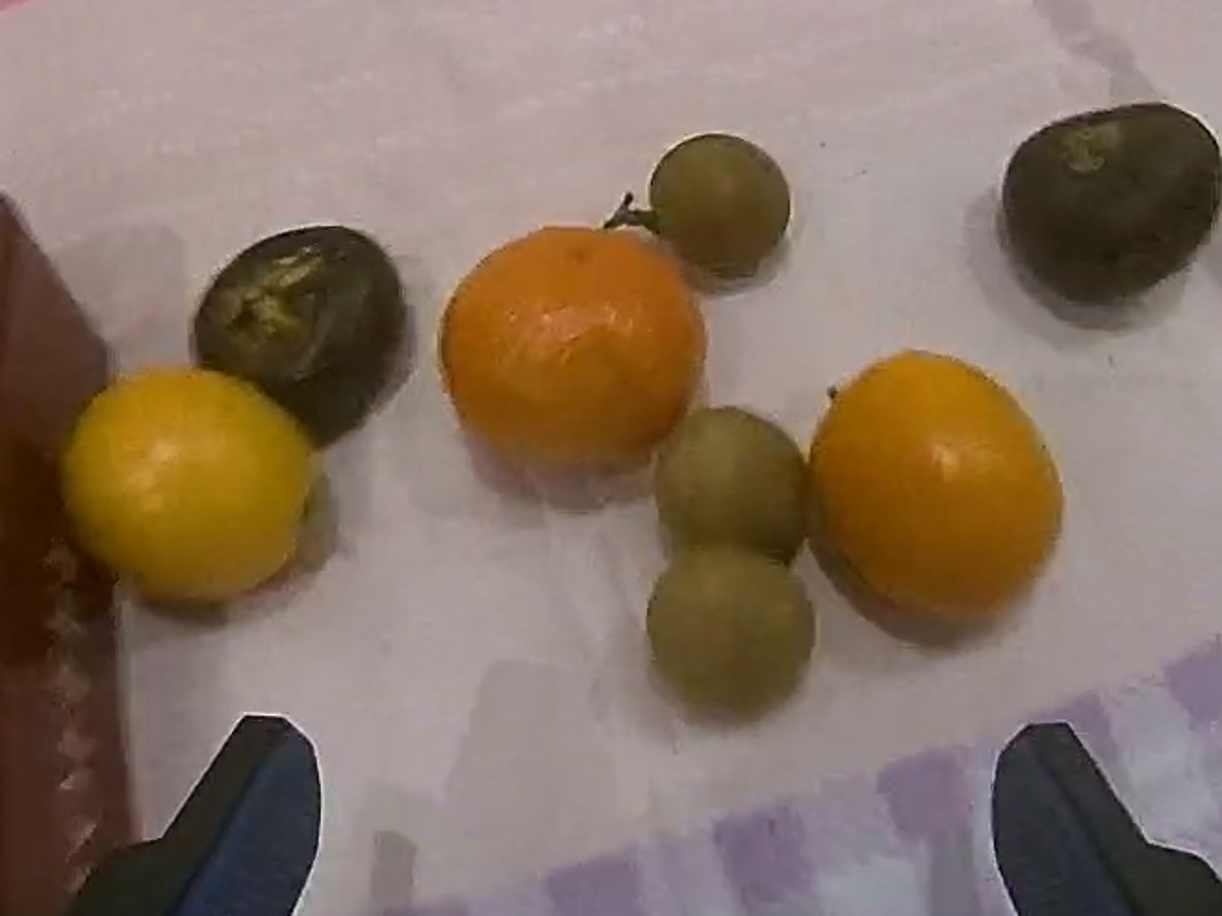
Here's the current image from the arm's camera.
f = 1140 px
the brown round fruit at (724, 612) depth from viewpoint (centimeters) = 15.7
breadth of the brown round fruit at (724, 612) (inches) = 0.9
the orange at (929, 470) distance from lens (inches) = 6.1
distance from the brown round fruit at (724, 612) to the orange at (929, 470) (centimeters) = 3.5
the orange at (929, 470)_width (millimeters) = 34
